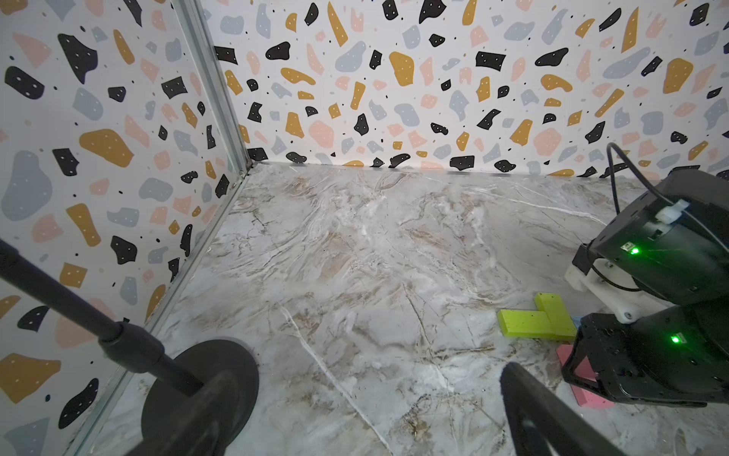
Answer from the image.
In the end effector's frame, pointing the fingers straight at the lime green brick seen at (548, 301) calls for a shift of 10.0 inches to the right and 5.5 inches down.
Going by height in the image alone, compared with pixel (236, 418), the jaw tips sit higher.
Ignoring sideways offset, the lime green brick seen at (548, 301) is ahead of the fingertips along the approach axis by 8.2 inches.
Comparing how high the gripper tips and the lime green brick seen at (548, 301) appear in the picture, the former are lower.
